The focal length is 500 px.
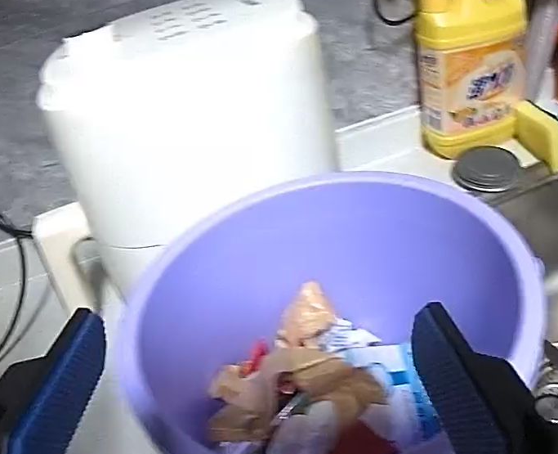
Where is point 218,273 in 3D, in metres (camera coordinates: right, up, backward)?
(-0.035, -0.028, -0.293)

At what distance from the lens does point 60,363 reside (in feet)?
0.29

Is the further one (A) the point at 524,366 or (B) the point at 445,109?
(B) the point at 445,109

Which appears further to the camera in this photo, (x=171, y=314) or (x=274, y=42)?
(x=274, y=42)

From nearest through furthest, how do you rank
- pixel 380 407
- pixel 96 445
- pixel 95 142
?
pixel 380 407 < pixel 95 142 < pixel 96 445

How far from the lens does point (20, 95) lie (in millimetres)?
458

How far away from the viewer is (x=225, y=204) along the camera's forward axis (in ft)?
0.98

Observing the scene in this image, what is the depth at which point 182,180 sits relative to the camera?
30.8cm

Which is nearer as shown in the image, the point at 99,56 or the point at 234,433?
the point at 234,433

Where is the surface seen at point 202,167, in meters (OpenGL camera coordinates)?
(-0.047, 0.037, -0.307)

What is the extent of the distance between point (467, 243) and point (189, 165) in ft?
0.56

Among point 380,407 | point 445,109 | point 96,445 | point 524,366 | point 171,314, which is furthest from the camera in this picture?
point 445,109

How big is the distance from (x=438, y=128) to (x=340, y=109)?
0.395ft

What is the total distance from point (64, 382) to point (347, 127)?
1.812ft

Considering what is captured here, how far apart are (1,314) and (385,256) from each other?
1.441 ft

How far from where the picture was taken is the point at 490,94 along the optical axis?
1.777 feet

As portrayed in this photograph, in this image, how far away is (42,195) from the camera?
1.719 ft

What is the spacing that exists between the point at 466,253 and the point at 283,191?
113 mm

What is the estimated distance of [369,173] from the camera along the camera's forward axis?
0.29m

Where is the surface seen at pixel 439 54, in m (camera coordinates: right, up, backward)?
(0.176, 0.184, -0.505)

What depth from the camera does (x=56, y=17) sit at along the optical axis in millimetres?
430

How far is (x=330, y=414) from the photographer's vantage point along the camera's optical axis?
0.24 meters

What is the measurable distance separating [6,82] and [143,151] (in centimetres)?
26.8
